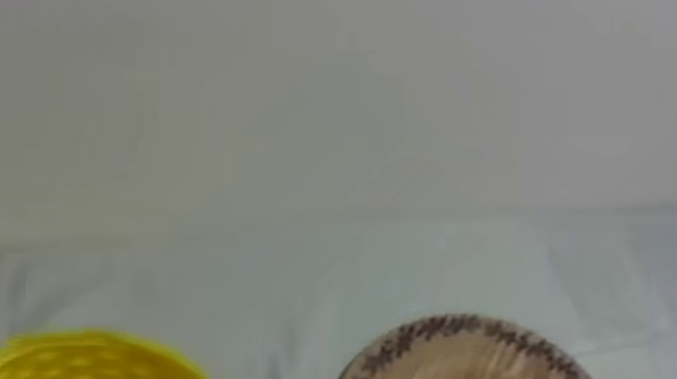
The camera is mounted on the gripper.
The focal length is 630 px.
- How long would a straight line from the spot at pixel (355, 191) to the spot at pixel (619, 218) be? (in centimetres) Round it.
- About 39 cm
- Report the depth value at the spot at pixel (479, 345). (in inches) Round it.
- About 24 in
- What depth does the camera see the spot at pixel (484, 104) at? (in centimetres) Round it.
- About 64 cm
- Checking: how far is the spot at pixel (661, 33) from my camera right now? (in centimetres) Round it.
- About 63 cm
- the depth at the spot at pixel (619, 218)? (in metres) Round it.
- About 0.80 m
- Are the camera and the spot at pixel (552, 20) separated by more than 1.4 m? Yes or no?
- No
